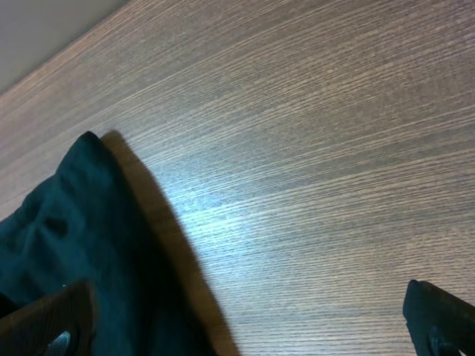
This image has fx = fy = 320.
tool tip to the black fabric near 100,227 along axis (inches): 7.4
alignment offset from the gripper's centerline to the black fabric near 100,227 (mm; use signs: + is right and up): (-152, -101)
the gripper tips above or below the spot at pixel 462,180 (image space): below
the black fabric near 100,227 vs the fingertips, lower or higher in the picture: higher
